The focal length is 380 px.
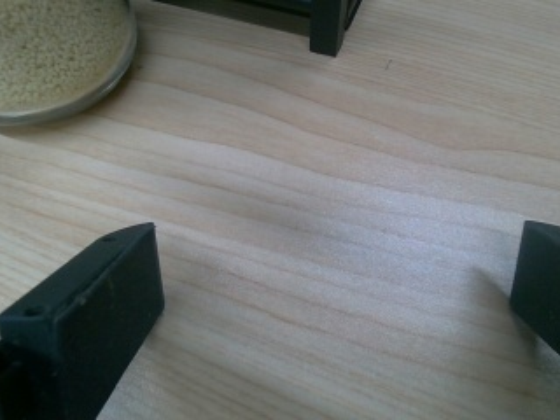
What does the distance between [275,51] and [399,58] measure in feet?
0.20

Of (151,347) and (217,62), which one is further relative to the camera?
(217,62)

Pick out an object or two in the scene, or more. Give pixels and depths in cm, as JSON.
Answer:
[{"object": "grain jar", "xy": [27, 53], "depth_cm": 15.0}]

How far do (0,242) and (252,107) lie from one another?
0.369 ft

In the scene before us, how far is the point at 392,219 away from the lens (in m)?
0.14

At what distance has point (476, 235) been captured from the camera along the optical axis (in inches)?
5.49

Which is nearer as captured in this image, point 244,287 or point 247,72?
point 244,287

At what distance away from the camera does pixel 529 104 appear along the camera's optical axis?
166 millimetres

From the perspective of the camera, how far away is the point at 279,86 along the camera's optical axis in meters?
0.18

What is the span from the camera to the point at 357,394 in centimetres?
11.9

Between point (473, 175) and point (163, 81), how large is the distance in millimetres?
144

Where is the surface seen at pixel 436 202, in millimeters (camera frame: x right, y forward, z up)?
(62, 146, 3)

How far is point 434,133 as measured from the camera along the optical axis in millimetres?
161

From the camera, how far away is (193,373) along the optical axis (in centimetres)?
12.4

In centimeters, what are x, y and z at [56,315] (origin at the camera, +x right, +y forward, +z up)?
(-3.5, 6.2, -1.7)

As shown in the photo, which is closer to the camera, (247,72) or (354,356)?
(354,356)

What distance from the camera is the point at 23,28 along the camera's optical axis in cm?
14.7

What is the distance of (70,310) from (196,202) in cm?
9.0
